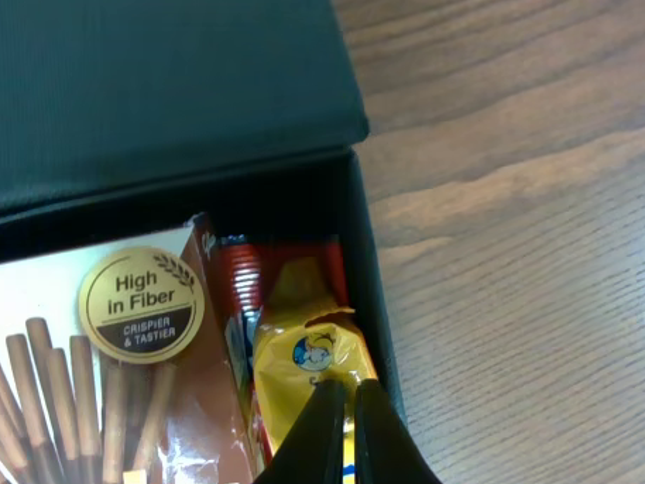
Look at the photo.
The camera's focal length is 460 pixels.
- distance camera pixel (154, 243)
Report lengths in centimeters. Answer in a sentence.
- The z-distance from the camera to pixel (154, 243) is 9.9 centimeters.
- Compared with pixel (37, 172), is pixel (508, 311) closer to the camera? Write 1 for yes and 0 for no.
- 0
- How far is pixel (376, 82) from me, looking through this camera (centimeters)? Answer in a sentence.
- Pixel (376, 82) sits 17.2 centimeters from the camera.
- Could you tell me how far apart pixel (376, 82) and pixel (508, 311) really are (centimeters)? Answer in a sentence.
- The real-world distance between pixel (376, 82) and pixel (508, 311) is approximately 11.1 centimeters.
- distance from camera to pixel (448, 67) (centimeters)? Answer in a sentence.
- The camera depth at pixel (448, 67) is 17.6 centimeters.
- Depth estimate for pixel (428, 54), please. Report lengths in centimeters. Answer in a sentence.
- Pixel (428, 54) has a depth from the camera of 17.4 centimeters.
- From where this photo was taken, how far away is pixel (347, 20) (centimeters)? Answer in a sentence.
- In this image, the depth of pixel (347, 20) is roughly 16.7 centimeters.
